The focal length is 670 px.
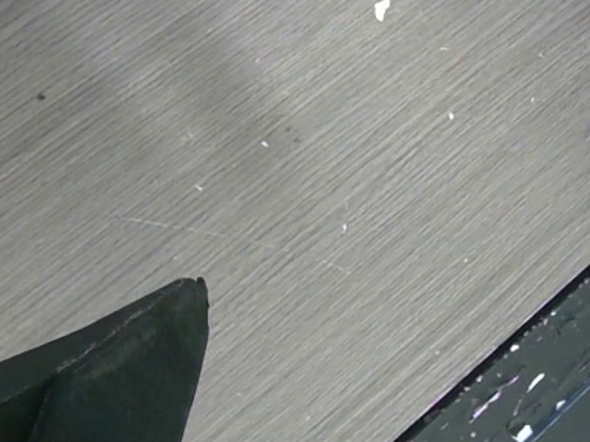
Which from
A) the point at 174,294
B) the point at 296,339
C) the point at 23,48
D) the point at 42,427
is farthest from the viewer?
the point at 296,339

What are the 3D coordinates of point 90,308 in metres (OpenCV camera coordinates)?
(-0.085, 0.037, 0.303)

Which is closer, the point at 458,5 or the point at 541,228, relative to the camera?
the point at 458,5

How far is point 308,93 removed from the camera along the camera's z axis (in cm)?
30.7

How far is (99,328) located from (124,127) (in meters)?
0.186

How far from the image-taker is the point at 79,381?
0.099m

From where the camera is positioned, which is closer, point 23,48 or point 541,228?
point 23,48

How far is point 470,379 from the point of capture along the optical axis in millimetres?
368

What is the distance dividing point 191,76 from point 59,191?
7.1cm

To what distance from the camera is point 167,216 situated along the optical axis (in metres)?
0.303

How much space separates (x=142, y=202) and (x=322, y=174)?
0.264 ft

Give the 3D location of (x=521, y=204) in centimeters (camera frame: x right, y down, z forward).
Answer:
(12.4, -0.9, 35.0)

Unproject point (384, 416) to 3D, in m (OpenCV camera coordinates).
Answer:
(0.049, 0.105, 0.356)

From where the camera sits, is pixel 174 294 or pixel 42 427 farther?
pixel 174 294

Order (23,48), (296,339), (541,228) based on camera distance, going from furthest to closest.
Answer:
(541,228) → (296,339) → (23,48)

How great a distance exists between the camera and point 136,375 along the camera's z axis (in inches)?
4.63

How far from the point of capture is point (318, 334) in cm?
33.5

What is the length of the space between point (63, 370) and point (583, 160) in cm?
32.6

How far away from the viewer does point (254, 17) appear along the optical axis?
293 mm

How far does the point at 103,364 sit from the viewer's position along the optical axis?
0.348 ft

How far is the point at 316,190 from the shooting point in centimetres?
31.8

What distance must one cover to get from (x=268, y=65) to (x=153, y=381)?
0.201m

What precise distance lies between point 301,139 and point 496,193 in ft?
0.367
